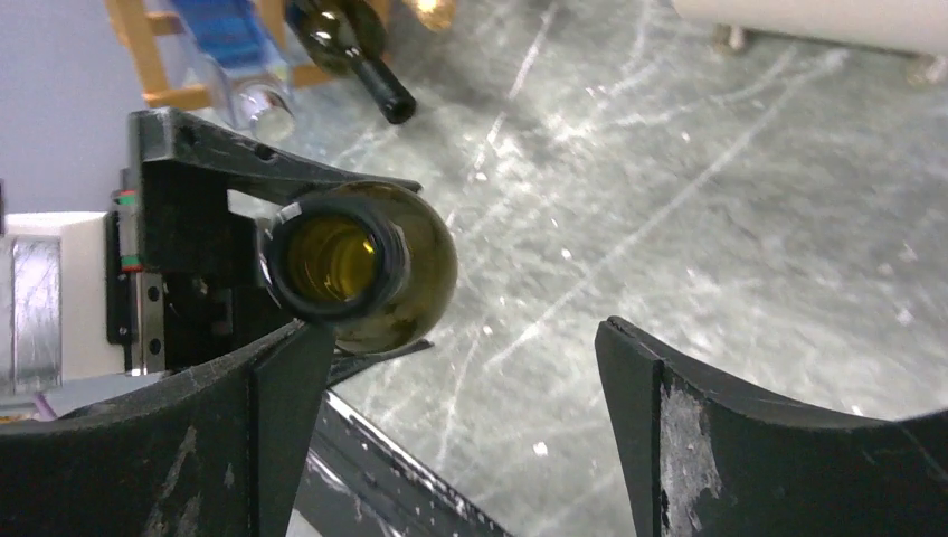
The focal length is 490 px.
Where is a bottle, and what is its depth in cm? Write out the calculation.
Location: (337, 27)
Opposite edges: (330, 73), (384, 37)
Apparent size = sqrt((384 - 330)^2 + (73 - 37)^2) = 65 px
True size ≈ 5.9 cm
Distance = focal length * true size / apparent size = 490 * 5.9 / 65 = 44.5 cm
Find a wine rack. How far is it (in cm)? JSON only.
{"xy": [140, 25], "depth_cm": 36.9}
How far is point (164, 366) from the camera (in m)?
0.192
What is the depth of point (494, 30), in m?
0.474
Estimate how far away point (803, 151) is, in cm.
34.4
